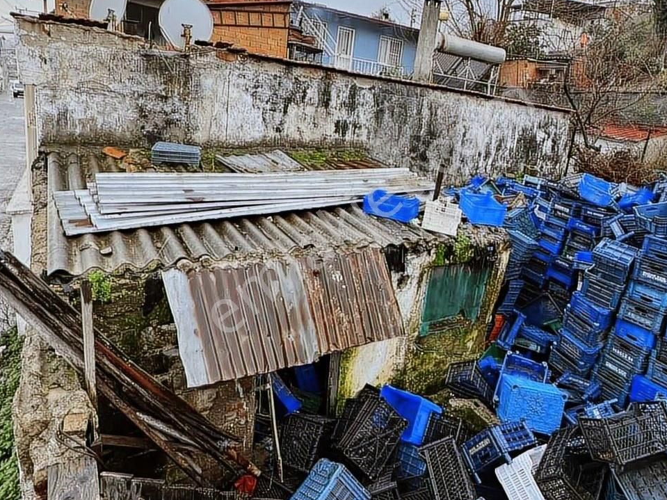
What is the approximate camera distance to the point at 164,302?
4021 mm

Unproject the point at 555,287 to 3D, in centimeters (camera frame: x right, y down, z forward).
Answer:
(366, 60, 715)

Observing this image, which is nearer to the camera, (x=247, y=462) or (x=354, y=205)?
(x=247, y=462)

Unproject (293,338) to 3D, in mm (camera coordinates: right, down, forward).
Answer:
(-328, 773, 4194)

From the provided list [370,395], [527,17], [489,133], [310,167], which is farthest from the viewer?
[527,17]

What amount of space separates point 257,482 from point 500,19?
19.9 meters

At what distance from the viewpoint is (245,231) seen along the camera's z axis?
16.4 feet

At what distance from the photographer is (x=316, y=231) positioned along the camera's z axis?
512cm

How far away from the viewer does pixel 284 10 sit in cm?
1120

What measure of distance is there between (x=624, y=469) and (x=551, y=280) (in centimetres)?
361

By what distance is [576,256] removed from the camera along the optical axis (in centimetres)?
637

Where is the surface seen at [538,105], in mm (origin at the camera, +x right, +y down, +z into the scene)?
(4833, -3398, 9999)

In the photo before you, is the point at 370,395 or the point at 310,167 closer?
the point at 370,395

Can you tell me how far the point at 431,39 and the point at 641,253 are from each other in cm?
707

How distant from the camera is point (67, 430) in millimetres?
2935

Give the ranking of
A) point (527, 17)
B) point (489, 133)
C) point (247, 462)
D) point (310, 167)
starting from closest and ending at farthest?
point (247, 462)
point (310, 167)
point (489, 133)
point (527, 17)

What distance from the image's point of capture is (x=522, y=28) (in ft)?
67.4

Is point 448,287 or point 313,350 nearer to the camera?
point 313,350

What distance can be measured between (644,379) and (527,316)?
215cm

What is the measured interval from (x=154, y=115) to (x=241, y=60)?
4.92 feet

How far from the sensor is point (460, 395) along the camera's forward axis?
19.6 ft

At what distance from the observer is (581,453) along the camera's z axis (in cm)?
432

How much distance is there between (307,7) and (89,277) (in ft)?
63.4
